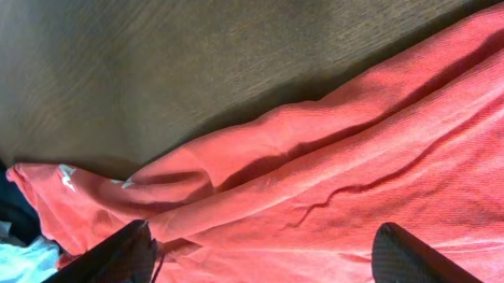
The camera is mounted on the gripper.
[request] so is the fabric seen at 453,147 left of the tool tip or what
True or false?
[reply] false
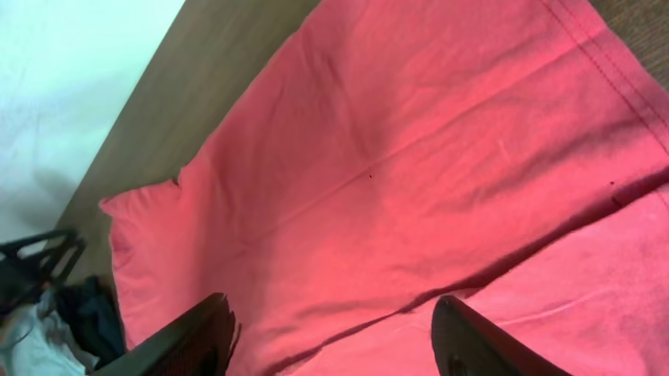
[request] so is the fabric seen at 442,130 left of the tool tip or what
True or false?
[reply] false
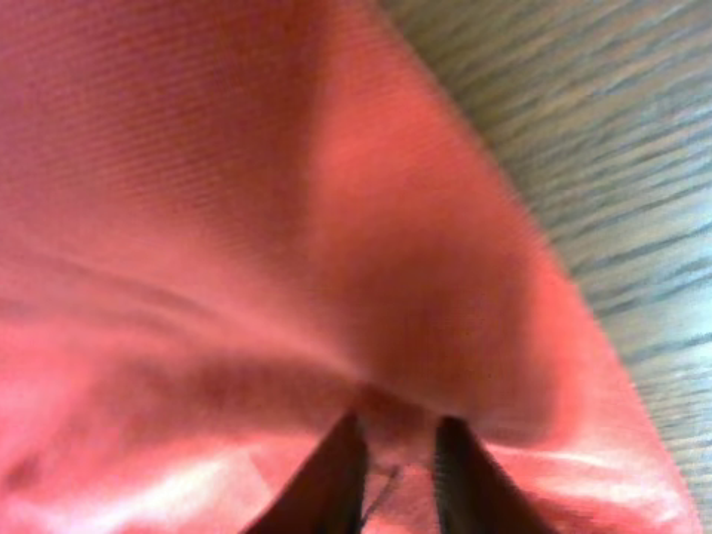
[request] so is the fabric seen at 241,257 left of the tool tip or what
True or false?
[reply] true
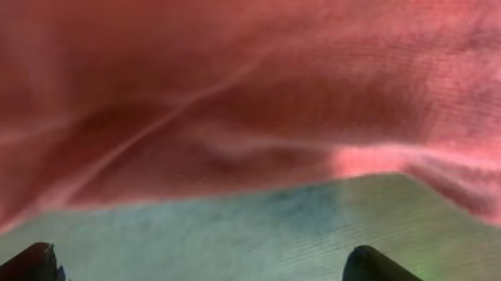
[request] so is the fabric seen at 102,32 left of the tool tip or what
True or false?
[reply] true
